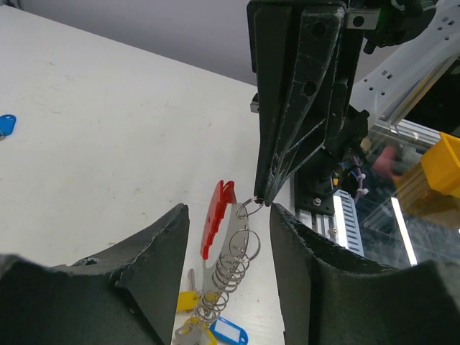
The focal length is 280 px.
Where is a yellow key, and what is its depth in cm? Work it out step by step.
Location: (187, 301)
Opposite edges: (187, 292), (187, 310)
Span in pixels = 310 − 292 = 18 px
Physical span ≈ 2.0 cm
Distance = focal length × physical span / span in pixels = 280 × 2.0 / 18 = 31.1 cm
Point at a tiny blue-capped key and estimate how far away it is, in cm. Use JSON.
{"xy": [7, 120], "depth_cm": 42.0}
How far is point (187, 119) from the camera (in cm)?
54.1
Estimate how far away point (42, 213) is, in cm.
34.9
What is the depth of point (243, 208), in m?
0.206
